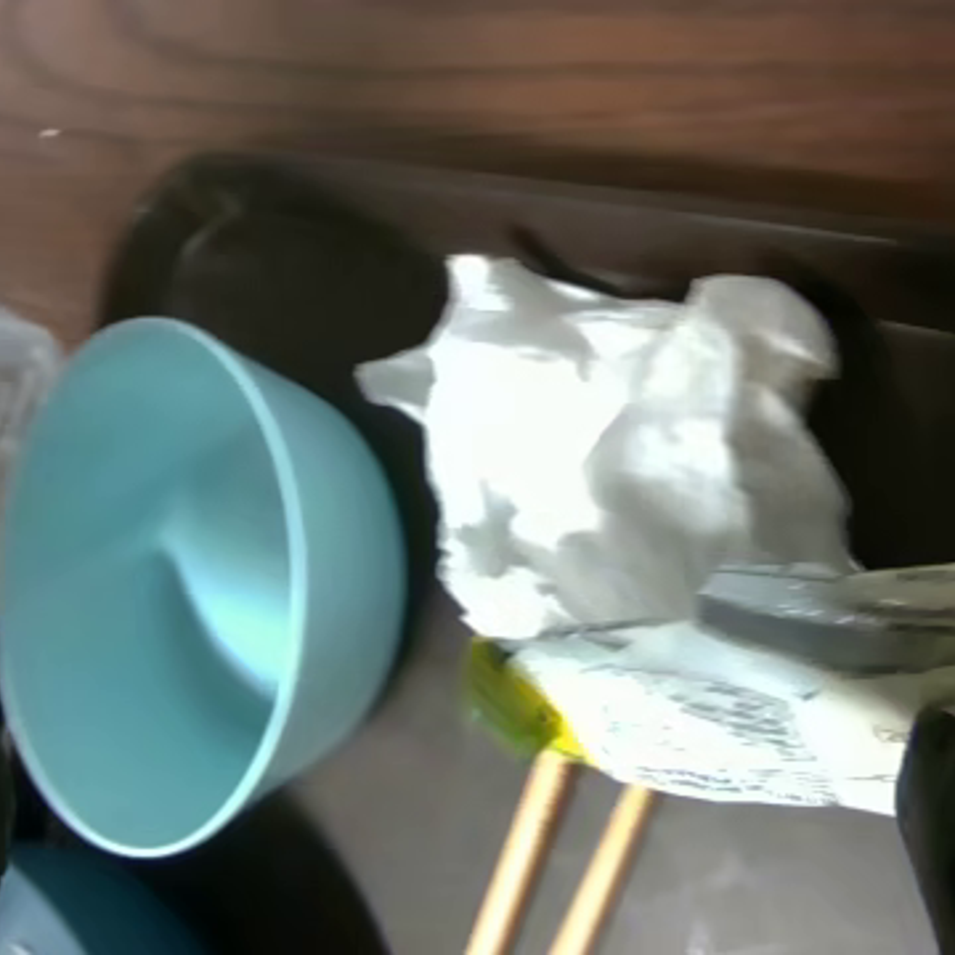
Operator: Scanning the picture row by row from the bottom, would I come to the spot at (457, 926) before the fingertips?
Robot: yes
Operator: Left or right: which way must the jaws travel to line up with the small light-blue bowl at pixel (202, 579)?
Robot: left
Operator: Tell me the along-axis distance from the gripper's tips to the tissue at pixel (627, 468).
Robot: roughly 5.5cm
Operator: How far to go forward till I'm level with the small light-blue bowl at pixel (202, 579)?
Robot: roughly 14.2cm
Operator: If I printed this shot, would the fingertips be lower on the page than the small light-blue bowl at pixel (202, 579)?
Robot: yes
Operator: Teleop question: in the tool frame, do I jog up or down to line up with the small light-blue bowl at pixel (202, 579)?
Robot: down
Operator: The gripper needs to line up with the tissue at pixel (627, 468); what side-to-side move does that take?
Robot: right by 2.6cm
